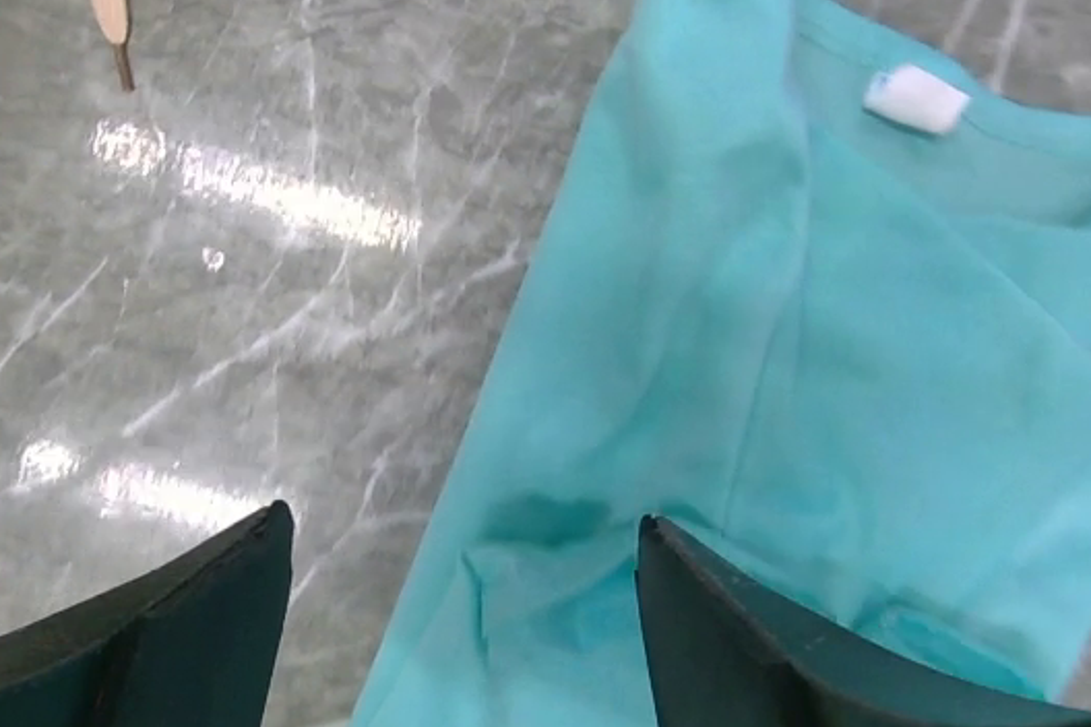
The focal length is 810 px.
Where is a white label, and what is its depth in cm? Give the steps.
Location: (908, 98)
Opposite edges: (870, 81), (961, 115)
Size in the image = sqrt((961 - 870)**2 + (115 - 81)**2) = 97 px
True size ~ 3.0 cm
Distance from the camera = focal length * true size / size in the image = 810 * 3.0 / 97 = 25.1 cm
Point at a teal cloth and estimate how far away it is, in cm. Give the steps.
Location: (835, 337)
Opposite edges: (479, 406), (1084, 646)
Size in the image = sqrt((1084 - 479)**2 + (646 - 406)**2) = 651 px
True size ~ 24.0 cm
Distance from the camera = focal length * true size / size in the image = 810 * 24.0 / 651 = 29.9 cm
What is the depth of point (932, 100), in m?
0.253
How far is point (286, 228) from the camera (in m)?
0.261
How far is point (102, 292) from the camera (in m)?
0.261
